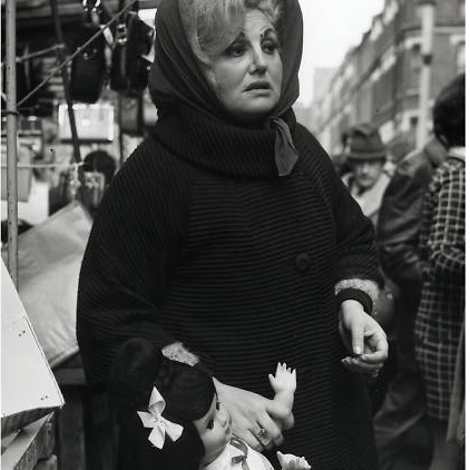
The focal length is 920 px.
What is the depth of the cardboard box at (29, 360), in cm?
181.7
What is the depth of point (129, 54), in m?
2.203
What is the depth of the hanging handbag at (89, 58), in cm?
229.5
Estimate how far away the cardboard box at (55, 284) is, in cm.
204.5
